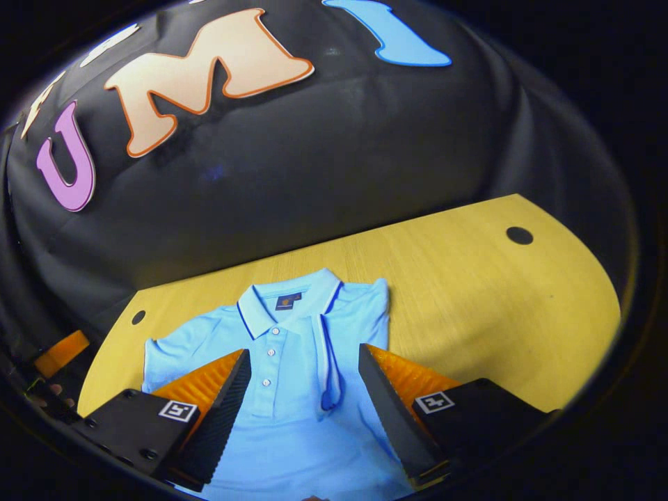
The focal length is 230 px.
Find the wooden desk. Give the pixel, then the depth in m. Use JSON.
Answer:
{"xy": [481, 307], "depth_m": 0.230}

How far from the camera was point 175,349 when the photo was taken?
264 millimetres

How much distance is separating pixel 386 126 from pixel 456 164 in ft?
0.567

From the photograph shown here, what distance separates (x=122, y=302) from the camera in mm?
412

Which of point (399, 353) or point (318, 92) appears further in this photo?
point (318, 92)

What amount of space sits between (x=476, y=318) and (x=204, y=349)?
14.78 inches

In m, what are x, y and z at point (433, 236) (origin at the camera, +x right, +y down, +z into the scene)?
(0.180, -0.028, 0.373)

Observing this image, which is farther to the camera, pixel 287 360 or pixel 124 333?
pixel 124 333

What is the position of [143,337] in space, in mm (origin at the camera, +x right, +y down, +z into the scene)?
(-389, 210, 299)

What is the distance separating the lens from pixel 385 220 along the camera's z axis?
427 mm

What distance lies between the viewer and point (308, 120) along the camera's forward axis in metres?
0.283

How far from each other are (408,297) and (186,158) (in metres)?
0.417

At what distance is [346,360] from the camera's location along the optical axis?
0.718 ft

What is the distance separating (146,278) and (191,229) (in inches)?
9.84

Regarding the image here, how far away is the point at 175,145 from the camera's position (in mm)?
255

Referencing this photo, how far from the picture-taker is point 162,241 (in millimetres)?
372

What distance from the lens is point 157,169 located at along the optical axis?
272 millimetres
